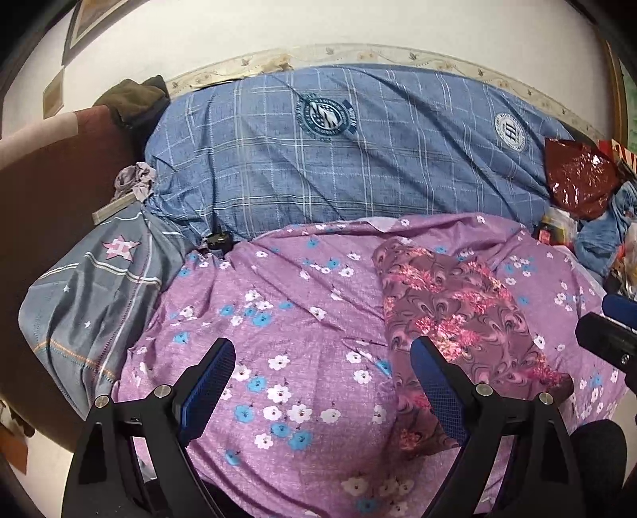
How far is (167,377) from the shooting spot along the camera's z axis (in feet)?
0.827

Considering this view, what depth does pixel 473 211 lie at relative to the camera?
0.512 meters

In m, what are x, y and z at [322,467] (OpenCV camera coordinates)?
(0.001, 0.185, 0.178)

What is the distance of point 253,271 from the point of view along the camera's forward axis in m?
0.429

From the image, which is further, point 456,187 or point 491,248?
point 456,187

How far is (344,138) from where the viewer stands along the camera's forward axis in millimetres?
492

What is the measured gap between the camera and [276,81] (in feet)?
1.522

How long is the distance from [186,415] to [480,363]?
26.5 cm

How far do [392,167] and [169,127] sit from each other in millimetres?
590

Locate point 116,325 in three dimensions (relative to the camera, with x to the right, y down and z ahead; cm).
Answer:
(-32.2, 8.3, 27.8)

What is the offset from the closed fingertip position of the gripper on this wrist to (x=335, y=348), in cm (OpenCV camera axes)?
(1.7, 5.7, 16.1)

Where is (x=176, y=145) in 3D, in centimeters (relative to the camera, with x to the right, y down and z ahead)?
(-37.4, -32.9, 48.9)

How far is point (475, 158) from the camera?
1.549 feet

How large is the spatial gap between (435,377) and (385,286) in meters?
0.245

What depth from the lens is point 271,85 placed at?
46.5 cm

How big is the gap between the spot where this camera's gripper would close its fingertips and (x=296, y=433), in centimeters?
15.5

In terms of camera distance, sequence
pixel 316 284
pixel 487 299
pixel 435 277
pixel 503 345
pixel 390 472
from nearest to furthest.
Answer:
1. pixel 390 472
2. pixel 503 345
3. pixel 487 299
4. pixel 435 277
5. pixel 316 284

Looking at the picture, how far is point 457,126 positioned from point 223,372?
63.5 centimetres

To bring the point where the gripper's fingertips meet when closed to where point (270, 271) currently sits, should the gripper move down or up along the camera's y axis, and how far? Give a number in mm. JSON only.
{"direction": "up", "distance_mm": 38}

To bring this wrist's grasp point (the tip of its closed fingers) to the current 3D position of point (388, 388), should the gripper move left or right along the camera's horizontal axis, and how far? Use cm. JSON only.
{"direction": "right", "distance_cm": 7.2}

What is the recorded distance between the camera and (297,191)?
52.6 centimetres

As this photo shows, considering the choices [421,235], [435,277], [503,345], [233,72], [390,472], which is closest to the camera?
[390,472]

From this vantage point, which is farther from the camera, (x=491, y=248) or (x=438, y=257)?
(x=491, y=248)

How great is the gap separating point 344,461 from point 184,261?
0.465m

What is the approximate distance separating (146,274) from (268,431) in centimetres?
36.1

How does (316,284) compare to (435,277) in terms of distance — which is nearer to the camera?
(435,277)

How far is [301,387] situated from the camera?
252mm
